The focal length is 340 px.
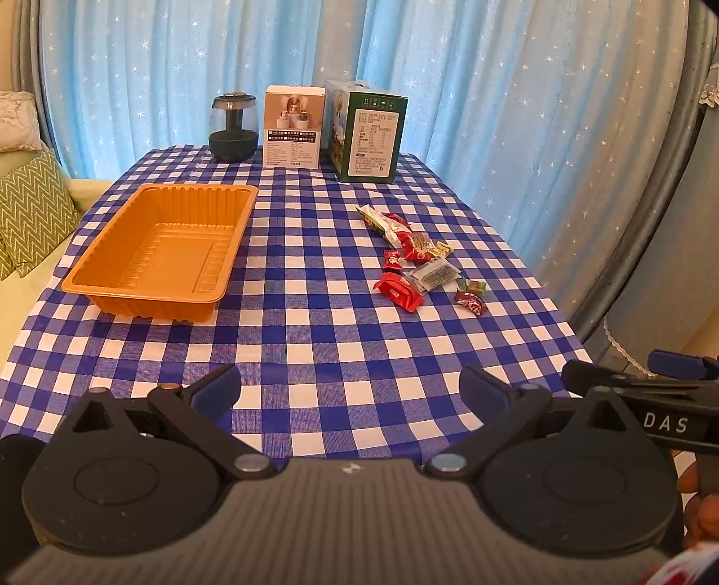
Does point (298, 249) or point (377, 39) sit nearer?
point (298, 249)

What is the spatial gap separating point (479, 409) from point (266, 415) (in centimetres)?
23.6

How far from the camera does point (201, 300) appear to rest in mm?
308

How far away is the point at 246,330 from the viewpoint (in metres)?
0.369

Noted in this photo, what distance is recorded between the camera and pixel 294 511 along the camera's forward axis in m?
0.046

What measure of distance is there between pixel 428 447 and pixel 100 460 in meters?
0.285

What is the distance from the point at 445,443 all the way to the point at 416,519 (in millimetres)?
268

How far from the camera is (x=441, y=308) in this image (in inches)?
17.31

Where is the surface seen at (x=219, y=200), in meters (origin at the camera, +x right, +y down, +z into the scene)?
(-0.213, -0.137, 0.504)

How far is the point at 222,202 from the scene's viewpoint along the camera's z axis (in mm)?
506

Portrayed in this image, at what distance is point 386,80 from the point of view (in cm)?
85.2

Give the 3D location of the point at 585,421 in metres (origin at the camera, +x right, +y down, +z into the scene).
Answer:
(0.059, 0.034, 0.063)

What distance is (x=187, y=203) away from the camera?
1.630 feet

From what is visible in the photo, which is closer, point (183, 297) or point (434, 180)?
point (183, 297)

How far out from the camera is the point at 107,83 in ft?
2.789

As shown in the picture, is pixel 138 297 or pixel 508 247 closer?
pixel 138 297

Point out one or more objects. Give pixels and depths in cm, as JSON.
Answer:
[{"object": "orange ribbed plastic tray", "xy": [157, 252], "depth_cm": 45.0}]

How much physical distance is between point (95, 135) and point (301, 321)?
1.321 m
